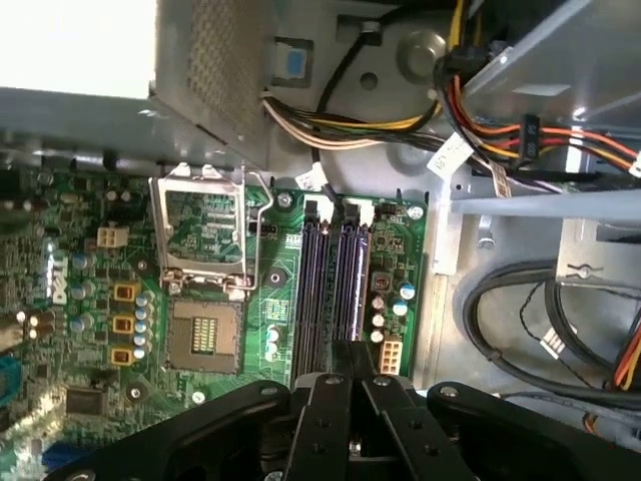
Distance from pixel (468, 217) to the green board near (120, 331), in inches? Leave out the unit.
8.2
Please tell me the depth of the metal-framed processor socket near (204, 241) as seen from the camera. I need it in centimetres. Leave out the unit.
22.0
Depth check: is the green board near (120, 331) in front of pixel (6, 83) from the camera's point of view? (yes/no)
no
